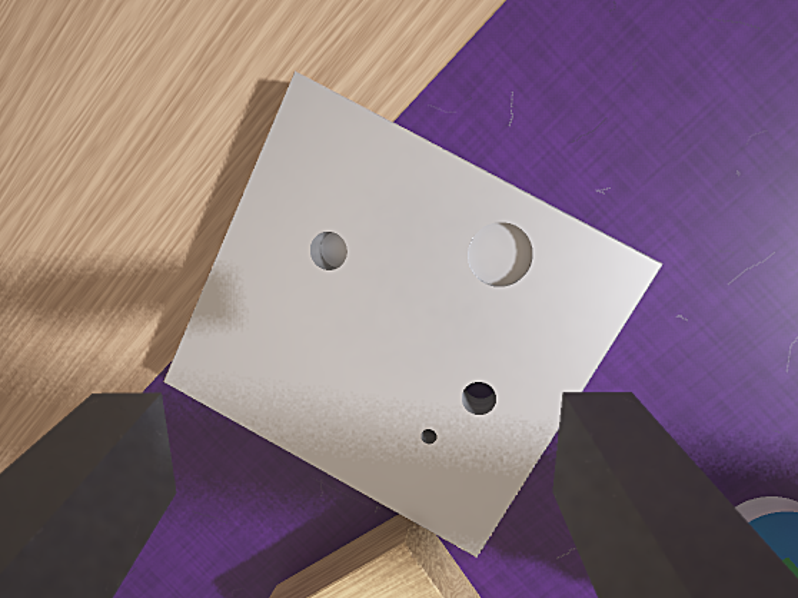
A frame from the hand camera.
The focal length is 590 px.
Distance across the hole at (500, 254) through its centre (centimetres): 2.7
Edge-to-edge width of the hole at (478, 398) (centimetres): 1.5
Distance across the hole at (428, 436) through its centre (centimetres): 0.7
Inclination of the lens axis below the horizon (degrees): 78
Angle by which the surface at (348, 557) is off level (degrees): 90
